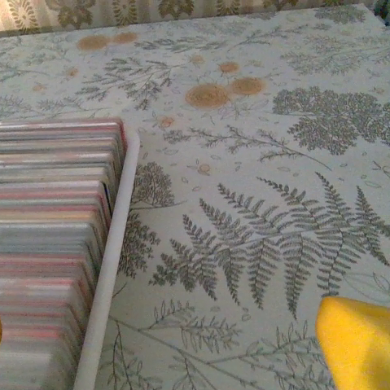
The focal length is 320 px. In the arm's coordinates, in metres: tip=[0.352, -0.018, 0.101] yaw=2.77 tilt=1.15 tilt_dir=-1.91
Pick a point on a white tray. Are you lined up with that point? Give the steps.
White tray: at (108, 268)
Spot straight below the gripper: (173, 377)
Gap right in the picture: about -0.027 m
Gap up in the picture: about 0.039 m
Picture right, in the arm's axes = (cos(yaw), sin(yaw)) = (cos(2.77), sin(2.77)) = (-0.932, 0.363)
Picture up, in the arm's axes = (-sin(yaw), cos(yaw)) = (-0.363, -0.932)
Move = gap right * picture right + gap up * picture up = -0.027 * (-0.932, 0.363) + 0.039 * (-0.363, -0.932) = (0.011, -0.046) m
Target = tip + move = (0.352, -0.018) + (0.011, -0.046) = (0.363, -0.064) m
Length of the move = sqrt(0.011^2 + (-0.046)^2) = 0.047 m
Lined up (within 0.02 m)? 0.047 >= 0.02, so no
